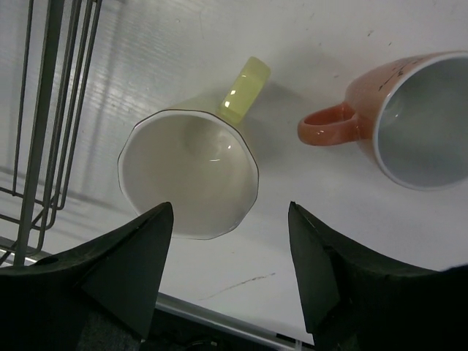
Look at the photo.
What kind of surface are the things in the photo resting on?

A flat, pale grey surface

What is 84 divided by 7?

84 divided by 7 is 12.

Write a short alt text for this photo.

A gripper's dark fingers reach toward two mugs beside a wire rack.

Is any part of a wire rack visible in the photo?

Yes, part of a wire rack is visible on the left.

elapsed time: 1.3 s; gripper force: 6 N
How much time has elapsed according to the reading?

The elapsed time is 1.3 s.

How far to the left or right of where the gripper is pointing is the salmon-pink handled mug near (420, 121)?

Right 5.9 inches.

